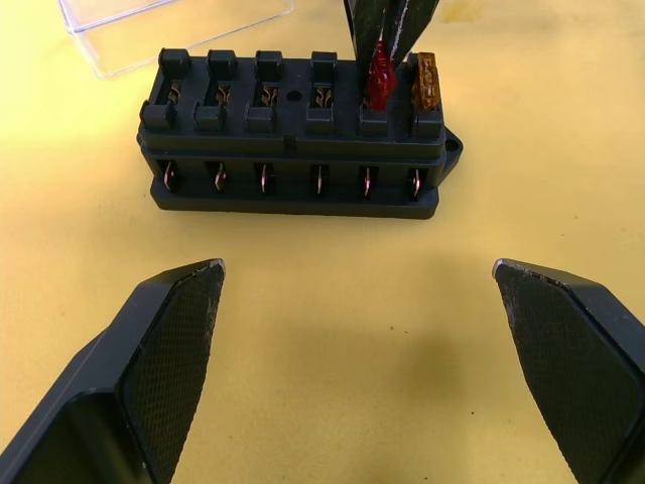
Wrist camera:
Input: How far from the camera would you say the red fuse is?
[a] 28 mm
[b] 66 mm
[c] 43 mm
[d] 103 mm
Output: [d]
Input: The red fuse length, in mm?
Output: 18 mm
